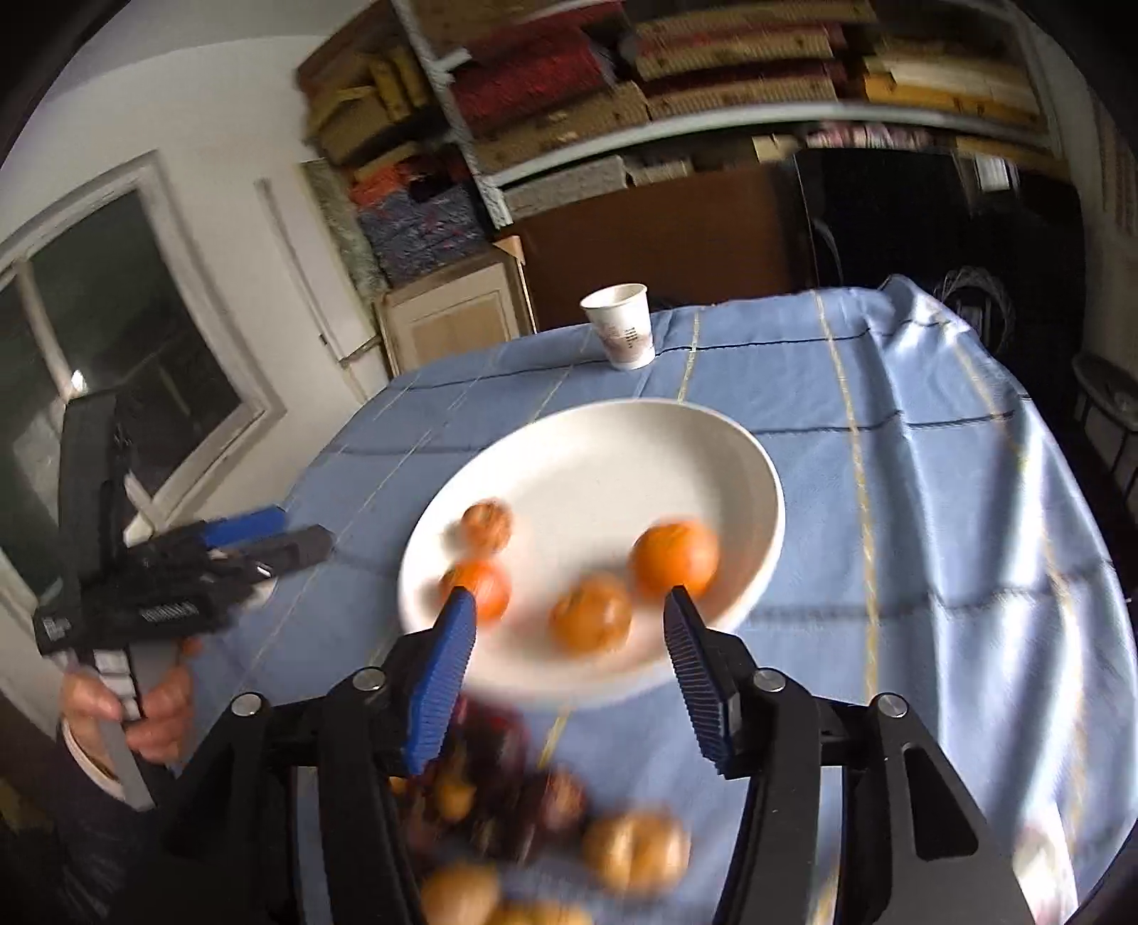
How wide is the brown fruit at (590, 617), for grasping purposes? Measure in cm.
4.2 cm

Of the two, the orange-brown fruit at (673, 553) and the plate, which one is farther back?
The plate

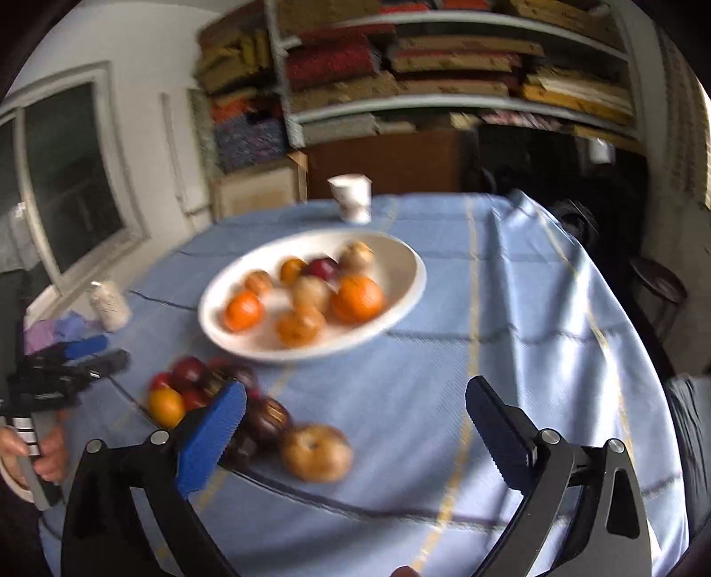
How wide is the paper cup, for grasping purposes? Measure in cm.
7.0 cm

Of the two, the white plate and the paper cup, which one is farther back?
The paper cup

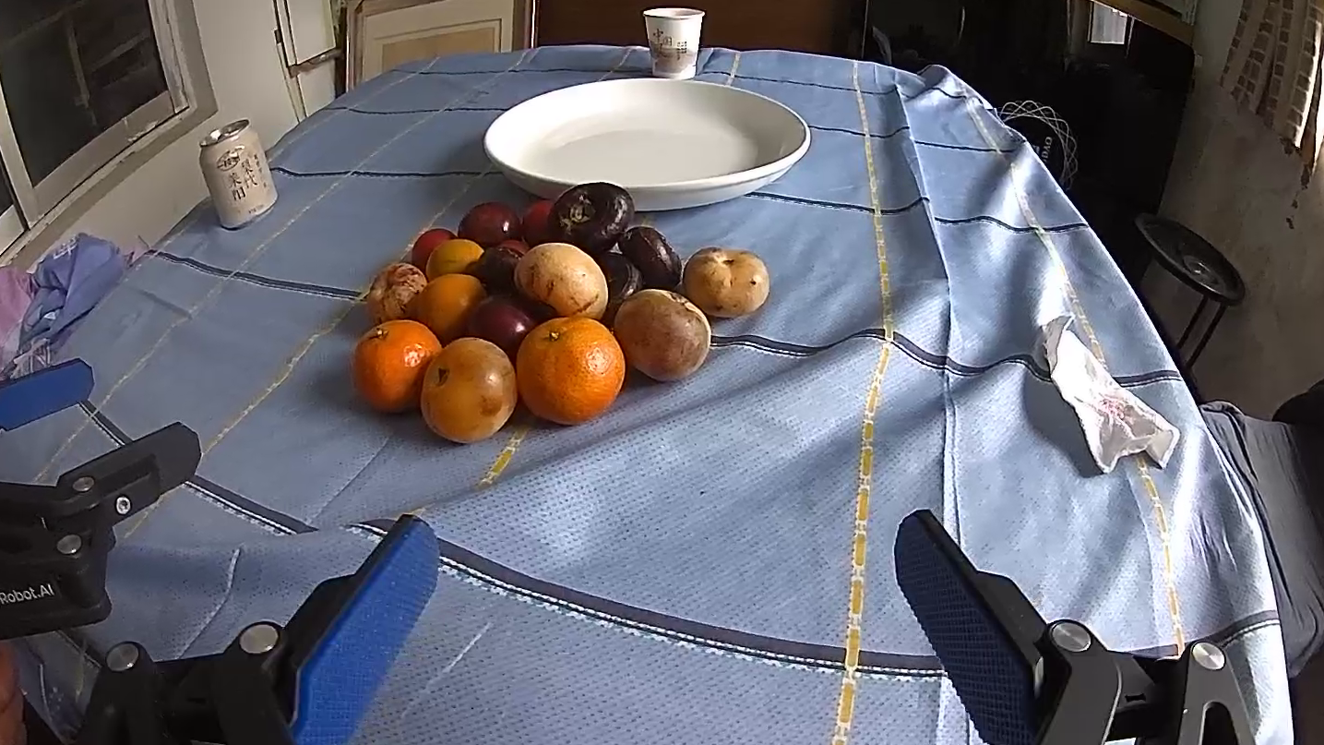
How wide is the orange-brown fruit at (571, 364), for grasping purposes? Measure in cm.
4.5 cm

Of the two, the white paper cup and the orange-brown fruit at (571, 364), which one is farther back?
The white paper cup

